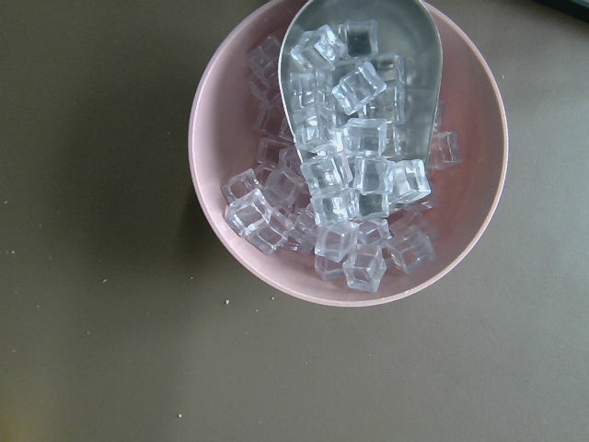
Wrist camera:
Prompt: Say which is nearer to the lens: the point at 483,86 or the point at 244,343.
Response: point at 483,86

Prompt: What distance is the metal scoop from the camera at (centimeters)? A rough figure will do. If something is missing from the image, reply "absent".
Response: 27

